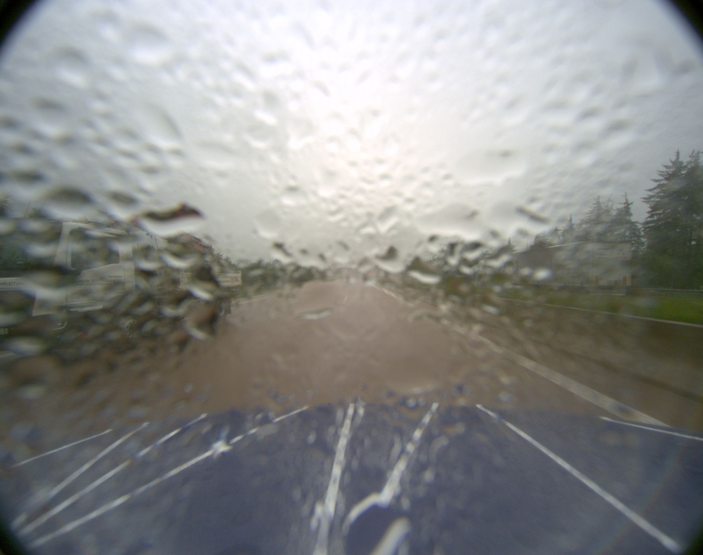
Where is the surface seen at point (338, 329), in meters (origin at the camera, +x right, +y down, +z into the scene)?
(-0.47, 1.57, 7.81)

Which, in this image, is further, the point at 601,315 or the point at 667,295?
the point at 667,295

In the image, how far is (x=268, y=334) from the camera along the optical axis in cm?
757

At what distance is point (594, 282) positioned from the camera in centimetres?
1604

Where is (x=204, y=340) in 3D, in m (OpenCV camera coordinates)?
(-4.28, 1.74, 7.10)

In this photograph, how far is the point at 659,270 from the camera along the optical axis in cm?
1448

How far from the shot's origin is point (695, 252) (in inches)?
532

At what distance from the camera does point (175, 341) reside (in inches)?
285

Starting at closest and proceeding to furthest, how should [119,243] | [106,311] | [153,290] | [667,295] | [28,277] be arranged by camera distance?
[28,277] → [106,311] → [119,243] → [153,290] → [667,295]

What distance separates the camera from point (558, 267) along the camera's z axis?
1933 centimetres

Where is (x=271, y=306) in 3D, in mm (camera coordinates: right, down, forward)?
(-4995, 1636, 15121)

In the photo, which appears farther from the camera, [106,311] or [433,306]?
[433,306]

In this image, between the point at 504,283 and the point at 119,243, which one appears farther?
the point at 504,283

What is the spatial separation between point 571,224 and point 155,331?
102876 millimetres

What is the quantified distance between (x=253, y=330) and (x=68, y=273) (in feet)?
14.7

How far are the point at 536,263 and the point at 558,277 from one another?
2408 millimetres

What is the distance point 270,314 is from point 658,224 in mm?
21813

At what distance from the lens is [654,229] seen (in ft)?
45.7

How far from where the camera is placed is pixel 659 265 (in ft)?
47.2

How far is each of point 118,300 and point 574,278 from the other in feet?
80.0

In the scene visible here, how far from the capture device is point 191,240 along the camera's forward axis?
942cm

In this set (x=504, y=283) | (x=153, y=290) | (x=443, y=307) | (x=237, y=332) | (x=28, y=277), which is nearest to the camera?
(x=28, y=277)

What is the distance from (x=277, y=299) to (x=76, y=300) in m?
15.4
